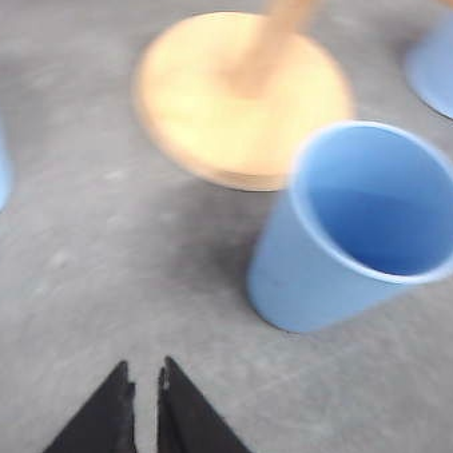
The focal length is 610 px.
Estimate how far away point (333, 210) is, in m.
0.34
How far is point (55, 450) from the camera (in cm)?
8.9
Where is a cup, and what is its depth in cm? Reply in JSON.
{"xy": [373, 221], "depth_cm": 33.1}
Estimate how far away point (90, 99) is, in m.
0.42
